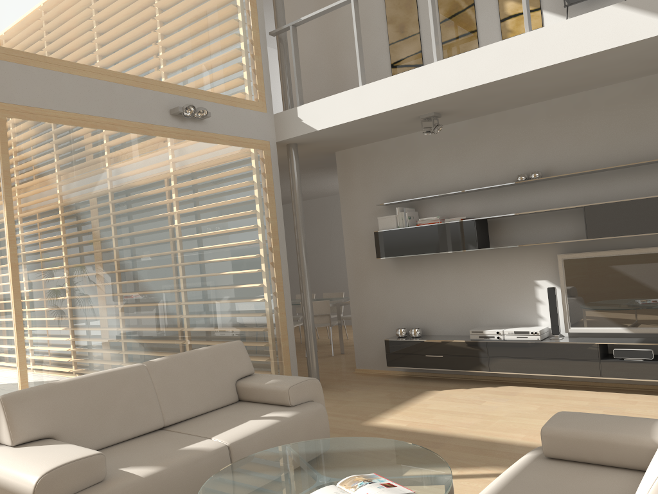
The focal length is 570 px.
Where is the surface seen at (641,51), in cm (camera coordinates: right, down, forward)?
(230, -143, 419)

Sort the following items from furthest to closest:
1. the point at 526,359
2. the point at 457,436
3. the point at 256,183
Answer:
the point at 256,183 → the point at 526,359 → the point at 457,436

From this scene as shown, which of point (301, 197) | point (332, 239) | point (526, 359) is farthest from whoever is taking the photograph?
point (332, 239)

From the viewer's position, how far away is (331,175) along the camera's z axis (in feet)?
29.5

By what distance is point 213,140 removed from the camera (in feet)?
17.8

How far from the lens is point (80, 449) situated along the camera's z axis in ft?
9.39

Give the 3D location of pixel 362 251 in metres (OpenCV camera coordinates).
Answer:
(0.40, 0.06, 6.80)

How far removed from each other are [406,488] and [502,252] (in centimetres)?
369

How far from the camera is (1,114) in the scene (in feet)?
12.9

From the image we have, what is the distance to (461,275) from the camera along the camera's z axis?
237 inches

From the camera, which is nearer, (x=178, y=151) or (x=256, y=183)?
(x=178, y=151)

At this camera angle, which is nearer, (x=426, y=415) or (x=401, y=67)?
(x=426, y=415)

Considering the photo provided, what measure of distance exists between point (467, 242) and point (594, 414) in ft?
10.2

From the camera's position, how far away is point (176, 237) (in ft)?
16.4

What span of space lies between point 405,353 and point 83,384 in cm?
360

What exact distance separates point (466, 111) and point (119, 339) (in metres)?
3.77

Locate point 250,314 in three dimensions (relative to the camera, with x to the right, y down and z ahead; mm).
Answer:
(-767, 666, 5597)

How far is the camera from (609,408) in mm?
4554

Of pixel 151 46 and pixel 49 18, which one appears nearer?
pixel 49 18

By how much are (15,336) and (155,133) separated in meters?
2.00

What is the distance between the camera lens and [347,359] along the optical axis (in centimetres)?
788

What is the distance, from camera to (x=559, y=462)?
2.49 meters

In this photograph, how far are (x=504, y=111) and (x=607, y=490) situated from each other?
422cm
